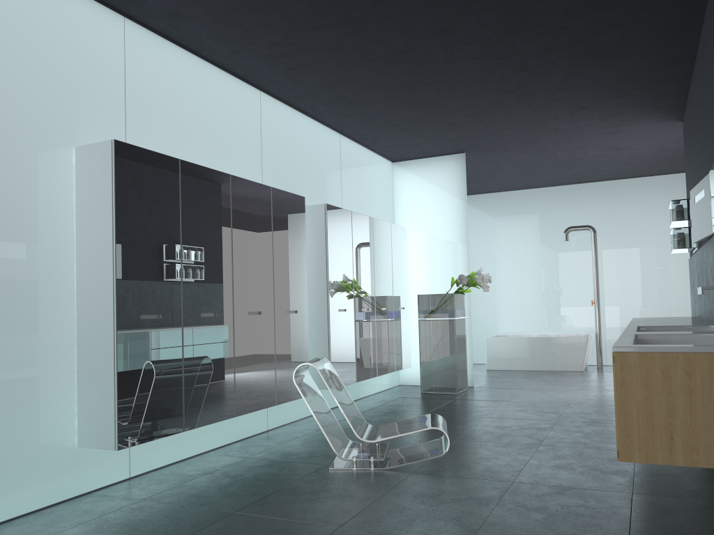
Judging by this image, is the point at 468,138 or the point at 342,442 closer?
the point at 342,442

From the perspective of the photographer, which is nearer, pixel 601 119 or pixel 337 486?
pixel 337 486

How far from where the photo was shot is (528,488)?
172 inches

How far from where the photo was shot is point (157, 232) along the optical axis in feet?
15.7

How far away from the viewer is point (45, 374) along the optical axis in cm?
429

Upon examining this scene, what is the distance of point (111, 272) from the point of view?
14.4 feet

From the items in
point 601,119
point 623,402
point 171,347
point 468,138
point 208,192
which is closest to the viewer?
point 623,402

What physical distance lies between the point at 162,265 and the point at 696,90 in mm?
5715

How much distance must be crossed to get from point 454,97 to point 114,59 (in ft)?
12.9

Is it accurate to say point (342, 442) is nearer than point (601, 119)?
Yes

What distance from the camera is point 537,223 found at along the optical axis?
13.2m

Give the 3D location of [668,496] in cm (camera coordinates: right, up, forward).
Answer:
(207, -143, 411)

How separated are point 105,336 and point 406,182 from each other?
6857mm

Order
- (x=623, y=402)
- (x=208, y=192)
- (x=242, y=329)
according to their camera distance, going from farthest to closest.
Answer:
(x=242, y=329), (x=208, y=192), (x=623, y=402)

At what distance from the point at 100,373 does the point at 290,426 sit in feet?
9.60

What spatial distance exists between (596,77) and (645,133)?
2.86 m

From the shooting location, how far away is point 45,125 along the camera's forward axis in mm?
4381

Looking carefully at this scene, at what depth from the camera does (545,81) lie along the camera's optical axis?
22.7 ft

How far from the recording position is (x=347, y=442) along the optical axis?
5.52 meters

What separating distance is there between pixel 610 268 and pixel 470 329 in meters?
4.43

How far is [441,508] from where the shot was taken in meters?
4.00

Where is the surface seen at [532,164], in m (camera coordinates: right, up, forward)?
(3.13, 2.08, 11.05)

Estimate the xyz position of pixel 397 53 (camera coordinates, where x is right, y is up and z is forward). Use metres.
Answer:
(0.40, 2.22, 6.05)
